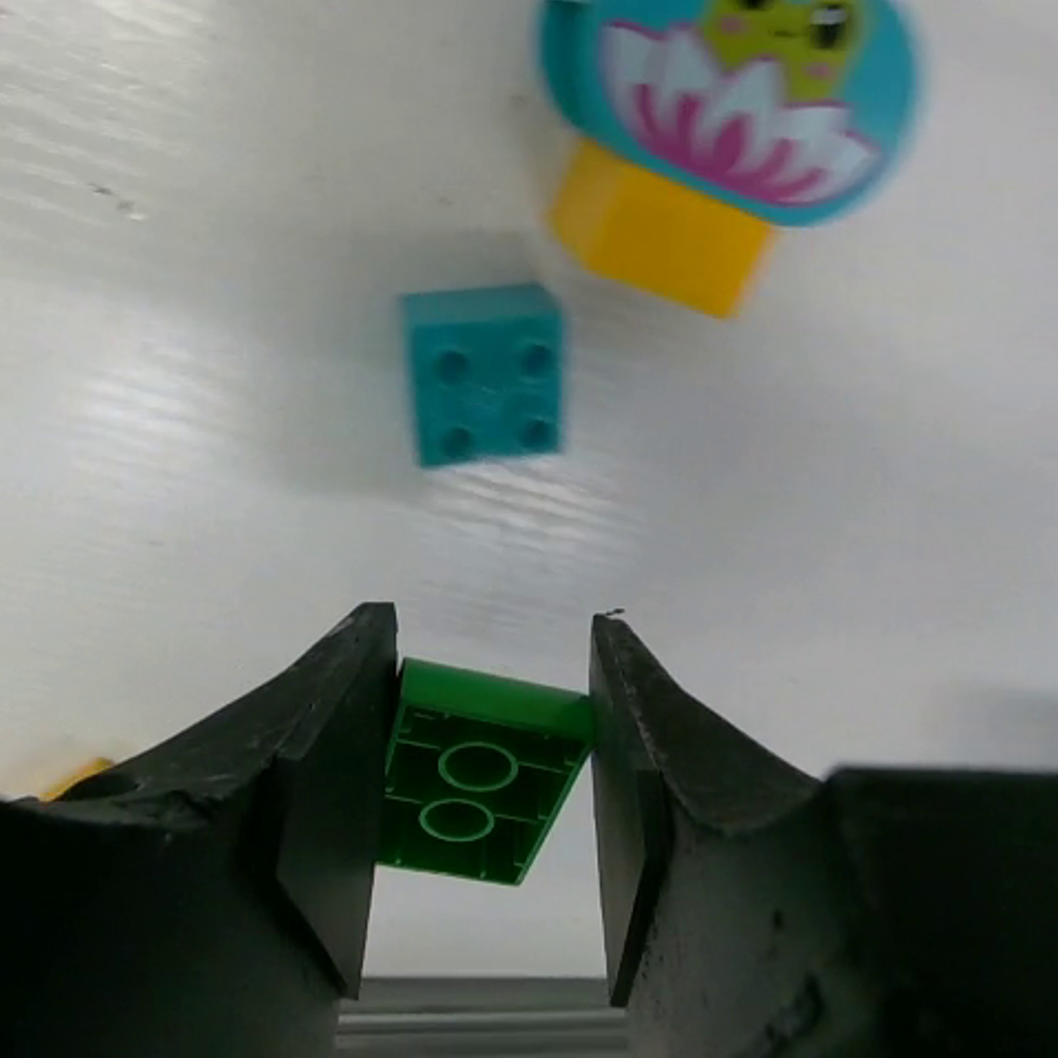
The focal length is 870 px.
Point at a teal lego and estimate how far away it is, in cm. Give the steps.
Position in the image: (485, 375)
Edges: (480, 289), (495, 456)
Apparent size = sqrt((495 - 480)**2 + (456 - 289)**2) = 168 px
Real size ~ 3.4 cm
Distance from the camera = focal length * real size / apparent size = 870 * 3.4 / 168 = 17.6 cm
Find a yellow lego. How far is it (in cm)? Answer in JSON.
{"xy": [660, 218], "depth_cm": 15.2}
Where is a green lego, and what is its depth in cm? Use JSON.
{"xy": [476, 775], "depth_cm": 13.7}
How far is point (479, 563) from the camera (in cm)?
22.1
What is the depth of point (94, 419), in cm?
18.0
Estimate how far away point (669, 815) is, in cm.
6.9
